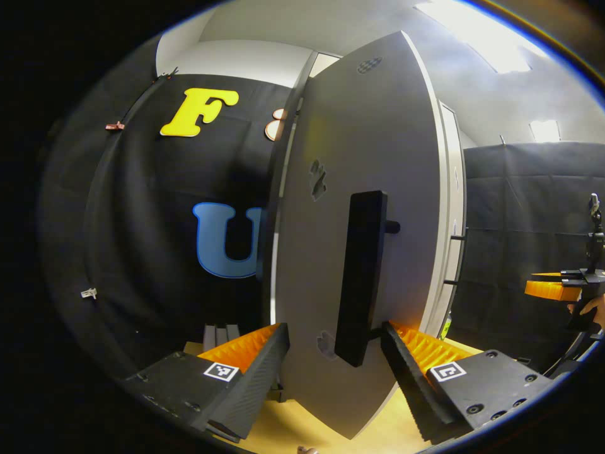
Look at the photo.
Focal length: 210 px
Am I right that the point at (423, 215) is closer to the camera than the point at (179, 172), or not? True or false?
true
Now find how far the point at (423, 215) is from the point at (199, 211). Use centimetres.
Estimated: 70.3 cm.
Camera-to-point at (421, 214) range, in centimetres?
12.3 cm.
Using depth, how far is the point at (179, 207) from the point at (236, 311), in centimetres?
approx 48.0 cm
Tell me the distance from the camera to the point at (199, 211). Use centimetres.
About 65.4 cm from the camera.
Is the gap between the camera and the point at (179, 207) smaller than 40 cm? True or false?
false
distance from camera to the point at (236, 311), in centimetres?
I'd estimate 68.7 cm.
